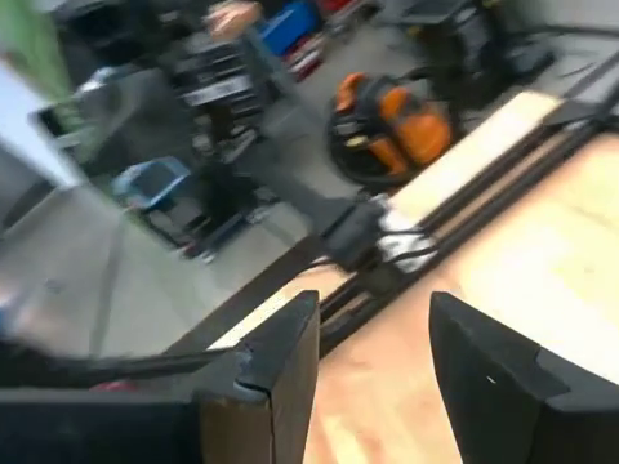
**Looking at this photo, what's the depth of the spot at [384, 326]? Give it in m.**
About 0.56 m

**I want to know how far the spot at [157, 280] is from the spot at [384, 326]. Give it in m.**
About 2.78 m

**how far is the spot at [346, 404] from the spot at [277, 250] in real life
Give it in m.**
About 1.87 m

**Let me check the distance from the spot at [589, 154] to the spot at [516, 39]. Give it in m.**
About 1.75 m

**Tell me if the spot at [277, 250] is nearer to the camera than 5 m.**
Yes

**The spot at [589, 154] and the spot at [516, 39]: which is further from the camera?**
The spot at [516, 39]

